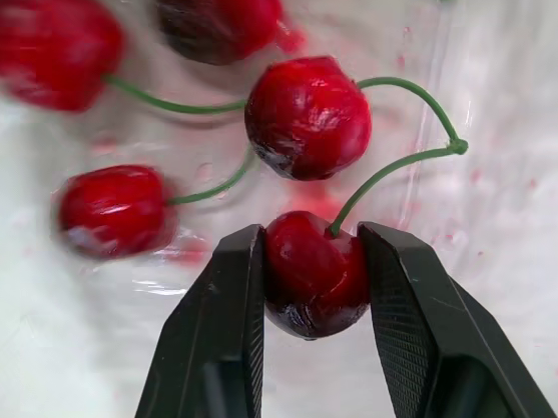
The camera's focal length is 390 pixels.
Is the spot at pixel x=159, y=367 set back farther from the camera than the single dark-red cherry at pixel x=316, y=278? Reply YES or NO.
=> NO
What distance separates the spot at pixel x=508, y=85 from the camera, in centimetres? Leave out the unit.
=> 11.6
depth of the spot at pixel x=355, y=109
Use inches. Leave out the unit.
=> 3.3
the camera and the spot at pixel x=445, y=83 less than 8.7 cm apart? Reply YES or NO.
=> NO
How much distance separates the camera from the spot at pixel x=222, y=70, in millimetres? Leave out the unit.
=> 108
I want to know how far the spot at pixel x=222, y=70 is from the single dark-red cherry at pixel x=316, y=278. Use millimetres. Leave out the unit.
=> 63
